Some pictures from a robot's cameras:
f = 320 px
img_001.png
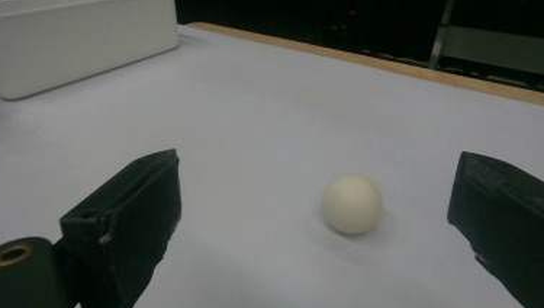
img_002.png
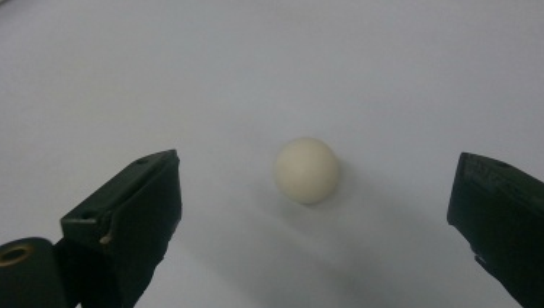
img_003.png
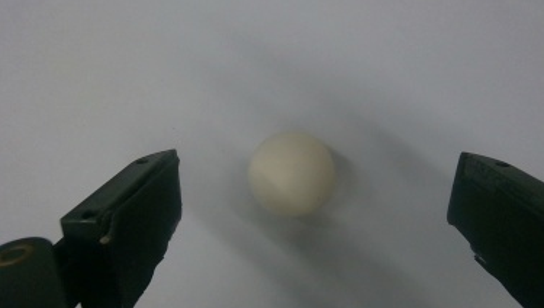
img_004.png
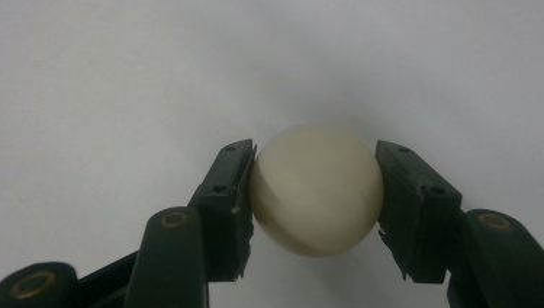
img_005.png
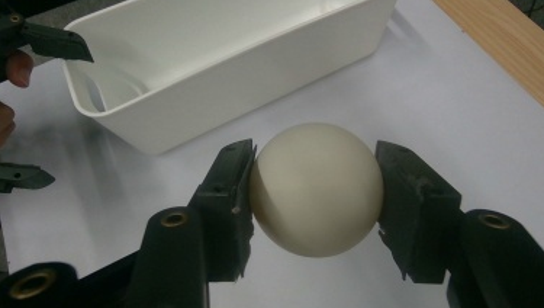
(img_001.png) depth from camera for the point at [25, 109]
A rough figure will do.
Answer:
The distance from the camera to the point at [25, 109] is 38 centimetres.
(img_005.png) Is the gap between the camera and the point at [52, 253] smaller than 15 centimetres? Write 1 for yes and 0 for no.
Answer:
0
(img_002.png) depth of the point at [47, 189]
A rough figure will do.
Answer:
Along the camera's viewing axis, the point at [47, 189] is 23 centimetres out.
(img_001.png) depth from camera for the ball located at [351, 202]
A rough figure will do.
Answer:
The ball located at [351, 202] sits 20 centimetres from the camera.
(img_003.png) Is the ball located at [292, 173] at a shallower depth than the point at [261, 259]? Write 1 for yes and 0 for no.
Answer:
1
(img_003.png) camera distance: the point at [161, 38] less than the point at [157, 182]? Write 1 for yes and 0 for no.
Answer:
0
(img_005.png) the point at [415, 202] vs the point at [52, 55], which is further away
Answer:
Of the point at [415, 202] and the point at [52, 55], the one with the larger depth is the point at [52, 55].
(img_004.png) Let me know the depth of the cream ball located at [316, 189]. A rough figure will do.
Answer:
The depth of the cream ball located at [316, 189] is 8 centimetres.
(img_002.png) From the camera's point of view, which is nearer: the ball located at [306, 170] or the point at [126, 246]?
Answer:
The nearer to the camera, of the ball located at [306, 170] and the point at [126, 246], is the point at [126, 246].
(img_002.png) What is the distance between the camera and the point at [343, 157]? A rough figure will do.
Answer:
The distance from the camera to the point at [343, 157] comes out to 22 centimetres.
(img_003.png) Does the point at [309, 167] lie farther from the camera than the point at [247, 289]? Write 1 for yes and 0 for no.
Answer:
0
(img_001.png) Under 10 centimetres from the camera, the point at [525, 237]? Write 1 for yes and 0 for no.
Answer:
1
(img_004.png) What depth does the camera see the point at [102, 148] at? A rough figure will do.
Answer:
The camera is separated from the point at [102, 148] by 16 centimetres.
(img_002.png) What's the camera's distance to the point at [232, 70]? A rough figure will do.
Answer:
The camera is separated from the point at [232, 70] by 28 centimetres.
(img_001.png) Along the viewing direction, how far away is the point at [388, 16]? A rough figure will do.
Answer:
The distance from the camera to the point at [388, 16] is 163 centimetres.
